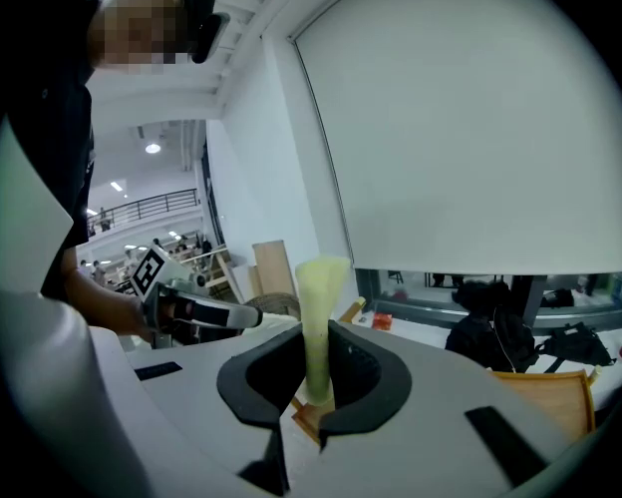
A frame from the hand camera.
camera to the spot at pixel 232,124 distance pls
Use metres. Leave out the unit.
1.18
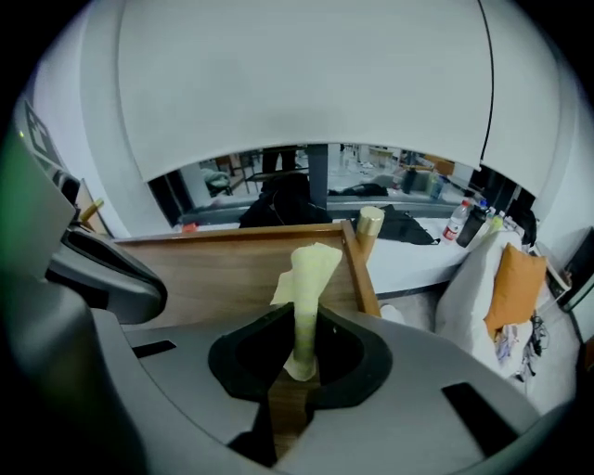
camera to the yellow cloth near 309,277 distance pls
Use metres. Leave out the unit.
0.10
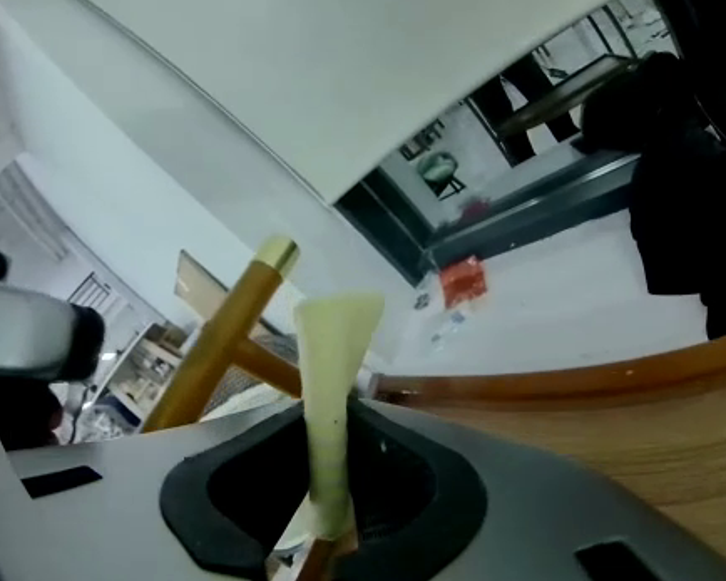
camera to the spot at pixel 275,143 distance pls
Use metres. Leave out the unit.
0.48
